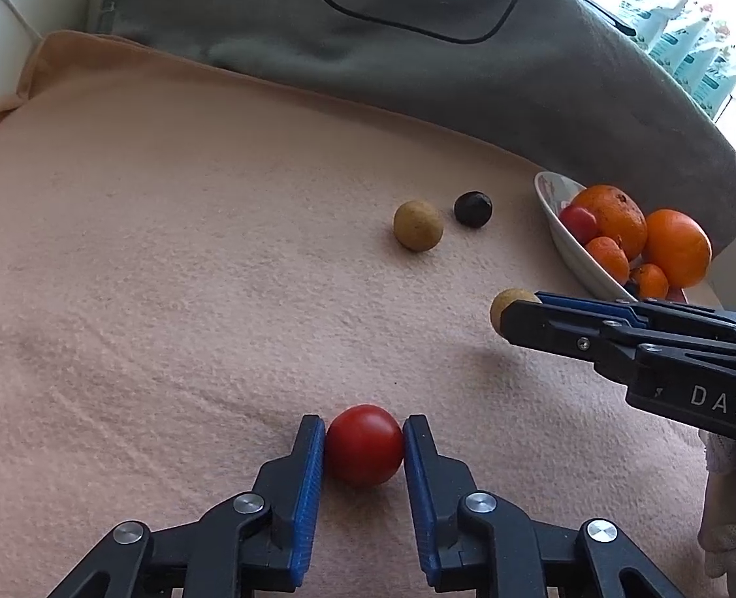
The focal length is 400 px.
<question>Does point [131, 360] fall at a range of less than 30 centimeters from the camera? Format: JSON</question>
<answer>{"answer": true}</answer>
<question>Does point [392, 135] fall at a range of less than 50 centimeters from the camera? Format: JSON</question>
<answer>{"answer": true}</answer>
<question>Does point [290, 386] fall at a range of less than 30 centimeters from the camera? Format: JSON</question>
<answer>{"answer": true}</answer>
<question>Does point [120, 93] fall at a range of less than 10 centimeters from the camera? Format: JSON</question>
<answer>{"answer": false}</answer>
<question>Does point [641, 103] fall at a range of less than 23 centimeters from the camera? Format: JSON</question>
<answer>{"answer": false}</answer>
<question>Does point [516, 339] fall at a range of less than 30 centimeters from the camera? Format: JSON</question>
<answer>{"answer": true}</answer>
